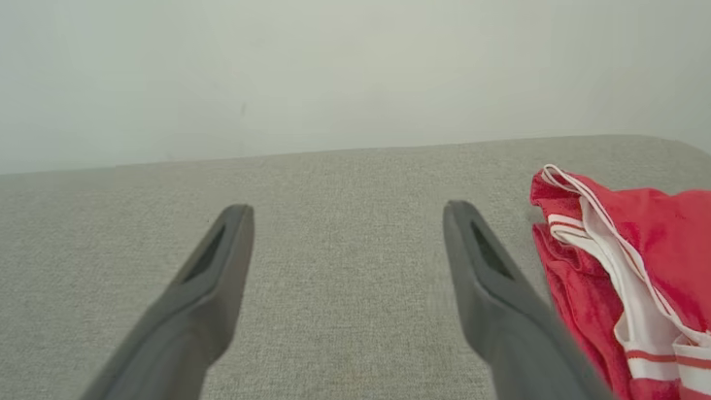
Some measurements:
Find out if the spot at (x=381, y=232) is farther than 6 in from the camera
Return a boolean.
True
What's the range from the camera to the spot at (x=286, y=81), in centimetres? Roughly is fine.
64 cm.
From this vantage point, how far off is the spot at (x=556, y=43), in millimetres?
605 mm.
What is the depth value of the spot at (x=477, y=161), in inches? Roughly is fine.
17 in.
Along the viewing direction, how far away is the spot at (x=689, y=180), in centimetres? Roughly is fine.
40 cm.
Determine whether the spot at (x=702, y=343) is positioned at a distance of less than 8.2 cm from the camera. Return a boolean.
False
